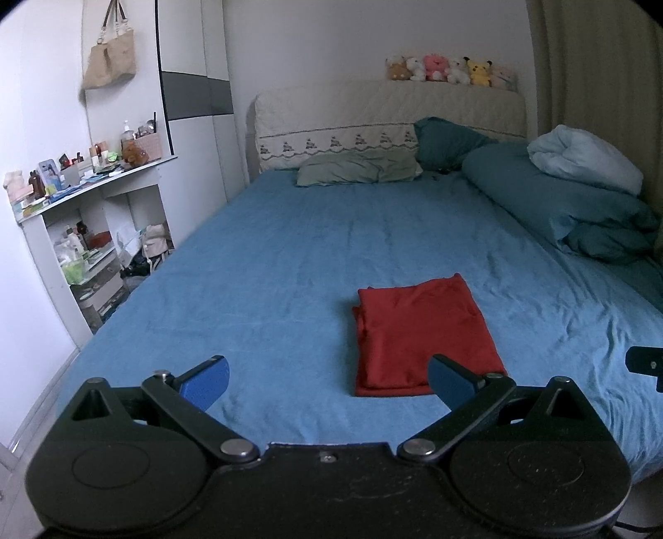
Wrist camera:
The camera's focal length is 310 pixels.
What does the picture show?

It shows a bedroom with a folded red cloth on a blue-covered bed, seen from behind a black gripper with blue pads.

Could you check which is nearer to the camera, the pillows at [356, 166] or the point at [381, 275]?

the point at [381, 275]

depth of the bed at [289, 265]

about 2.4 feet

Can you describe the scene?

A folded red cloth lies on a bed with a blue sheet, with pillows and bunched bedding near the headboard. A row of plush toys sits above the headboard, and a cluttered white shelf unit stands on the left beneath a hanging bag. Black gripper parts with blue pads are visible at the bottom.

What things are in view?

A bed, a blue sheet, a red cloth, pillows, bunched bedding, plush toys, a hanging bag, a cluttered shelf unit, a curtain and black gripper parts are in view.

